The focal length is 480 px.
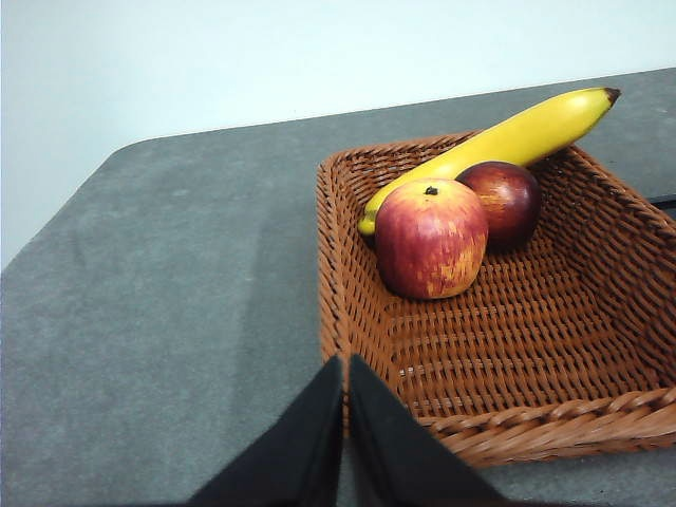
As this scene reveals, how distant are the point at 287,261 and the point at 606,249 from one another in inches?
8.75

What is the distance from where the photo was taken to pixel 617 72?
2.283 feet

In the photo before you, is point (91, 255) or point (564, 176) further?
point (91, 255)

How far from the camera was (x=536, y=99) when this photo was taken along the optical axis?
0.650 m

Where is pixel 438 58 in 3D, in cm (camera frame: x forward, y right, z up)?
(65.9, 12.7, 26.8)

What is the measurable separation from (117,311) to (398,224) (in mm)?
216

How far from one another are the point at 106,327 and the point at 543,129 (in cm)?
33.4

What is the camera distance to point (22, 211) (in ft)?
2.356

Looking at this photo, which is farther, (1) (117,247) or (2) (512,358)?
(1) (117,247)

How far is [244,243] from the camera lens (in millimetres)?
410

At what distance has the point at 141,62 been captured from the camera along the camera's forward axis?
2.092 ft

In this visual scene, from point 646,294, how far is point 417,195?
0.133 m

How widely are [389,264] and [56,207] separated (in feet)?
2.074

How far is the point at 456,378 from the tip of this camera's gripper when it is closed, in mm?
146

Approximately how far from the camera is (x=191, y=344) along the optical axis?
31.0 cm

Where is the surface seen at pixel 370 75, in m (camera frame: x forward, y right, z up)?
(0.663, 0.033, 0.247)

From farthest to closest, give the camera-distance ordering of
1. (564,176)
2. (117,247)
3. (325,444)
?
(117,247), (564,176), (325,444)

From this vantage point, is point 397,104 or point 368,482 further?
point 397,104

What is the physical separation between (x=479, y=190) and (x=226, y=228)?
0.757ft

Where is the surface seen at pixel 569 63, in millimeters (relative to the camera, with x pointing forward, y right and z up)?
(681, 316, 269)

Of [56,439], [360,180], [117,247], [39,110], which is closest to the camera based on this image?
[56,439]

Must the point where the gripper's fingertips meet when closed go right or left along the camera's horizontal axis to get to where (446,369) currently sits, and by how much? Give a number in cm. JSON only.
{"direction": "right", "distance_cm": 5.3}

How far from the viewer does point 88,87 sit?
0.646 meters

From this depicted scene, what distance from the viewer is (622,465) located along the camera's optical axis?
0.212m

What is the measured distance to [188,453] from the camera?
24.2cm

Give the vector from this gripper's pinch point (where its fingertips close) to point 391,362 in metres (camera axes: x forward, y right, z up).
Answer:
(0.141, 0.024, -0.030)

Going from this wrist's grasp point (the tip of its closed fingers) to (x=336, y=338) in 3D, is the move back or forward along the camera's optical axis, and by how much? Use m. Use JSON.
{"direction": "forward", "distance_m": 0.089}
